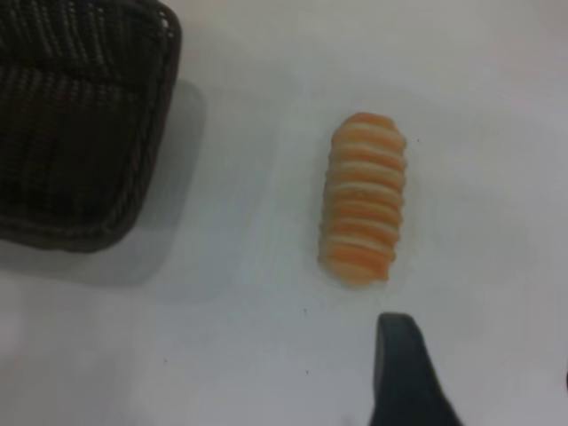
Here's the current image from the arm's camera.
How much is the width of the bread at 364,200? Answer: About 6.3 centimeters, judging by the image.
